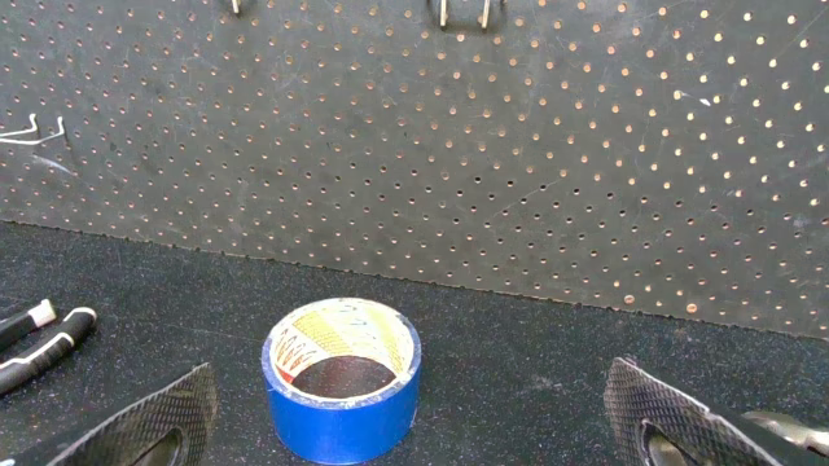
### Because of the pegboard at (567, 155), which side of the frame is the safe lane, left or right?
left

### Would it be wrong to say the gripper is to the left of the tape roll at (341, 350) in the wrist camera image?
yes

